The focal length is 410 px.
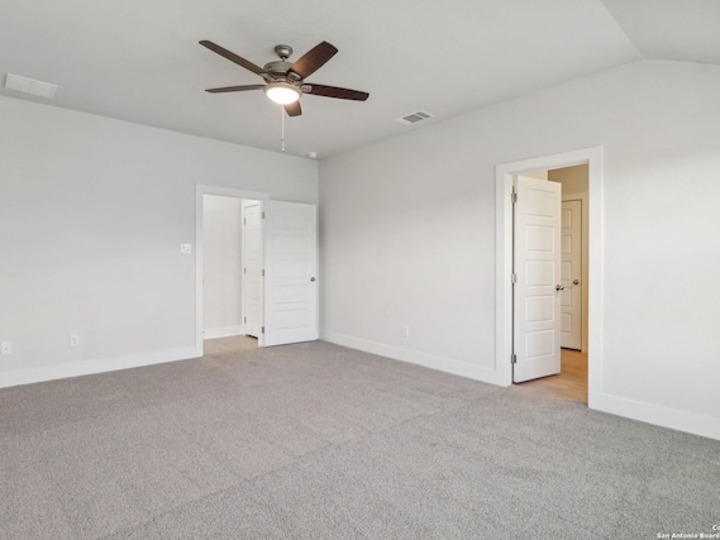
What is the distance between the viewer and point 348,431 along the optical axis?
2990 millimetres

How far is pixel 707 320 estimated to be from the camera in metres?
2.88

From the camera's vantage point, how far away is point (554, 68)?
10.9ft

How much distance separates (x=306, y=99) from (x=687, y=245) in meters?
3.43

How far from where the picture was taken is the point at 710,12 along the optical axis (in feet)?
7.34

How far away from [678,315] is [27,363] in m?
5.87

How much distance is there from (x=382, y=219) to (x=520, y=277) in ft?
6.54

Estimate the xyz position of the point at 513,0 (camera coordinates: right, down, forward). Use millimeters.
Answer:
(919, -1619, 2450)

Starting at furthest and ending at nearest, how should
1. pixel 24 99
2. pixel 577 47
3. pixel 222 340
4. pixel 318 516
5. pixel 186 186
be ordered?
pixel 222 340 > pixel 186 186 > pixel 24 99 > pixel 577 47 > pixel 318 516

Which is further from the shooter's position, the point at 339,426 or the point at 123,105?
the point at 123,105

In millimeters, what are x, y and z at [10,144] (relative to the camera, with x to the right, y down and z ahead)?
(-3457, -1240, 4044)

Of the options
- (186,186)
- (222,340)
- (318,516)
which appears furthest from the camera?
(222,340)

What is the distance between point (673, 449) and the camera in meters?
2.70

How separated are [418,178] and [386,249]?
101cm

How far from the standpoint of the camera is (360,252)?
581 cm

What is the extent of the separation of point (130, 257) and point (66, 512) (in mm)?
3291

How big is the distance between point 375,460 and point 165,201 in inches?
160

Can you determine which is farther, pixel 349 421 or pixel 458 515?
pixel 349 421

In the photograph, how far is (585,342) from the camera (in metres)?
5.62

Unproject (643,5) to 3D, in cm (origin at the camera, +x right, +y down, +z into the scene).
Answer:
(166, -155, 238)

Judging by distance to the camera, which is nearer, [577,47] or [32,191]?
[577,47]

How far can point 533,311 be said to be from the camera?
14.0 feet

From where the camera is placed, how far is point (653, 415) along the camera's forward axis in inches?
123
